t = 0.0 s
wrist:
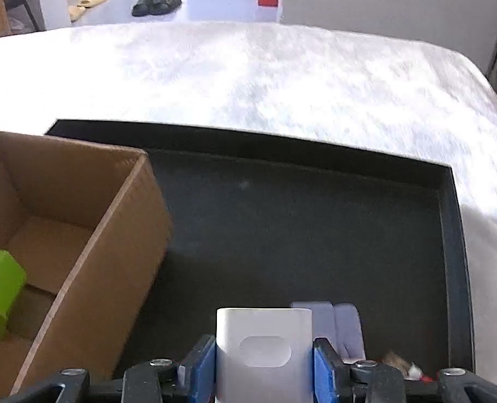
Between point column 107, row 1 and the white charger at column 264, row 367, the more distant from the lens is point column 107, row 1.
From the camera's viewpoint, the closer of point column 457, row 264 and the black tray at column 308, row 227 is point column 457, row 264.
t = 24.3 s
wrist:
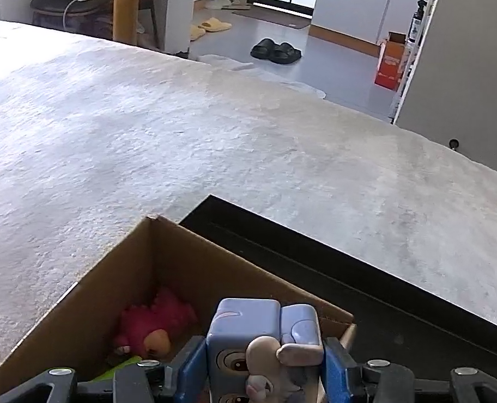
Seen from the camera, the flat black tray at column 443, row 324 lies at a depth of 317 millimeters.
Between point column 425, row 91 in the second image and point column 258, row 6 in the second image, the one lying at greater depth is point column 258, row 6 in the second image.
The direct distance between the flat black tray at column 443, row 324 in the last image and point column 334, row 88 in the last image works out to 1704 millimeters.
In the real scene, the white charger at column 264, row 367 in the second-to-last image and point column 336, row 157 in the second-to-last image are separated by 263 millimeters, point to point.
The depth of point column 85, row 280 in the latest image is 216 millimeters.
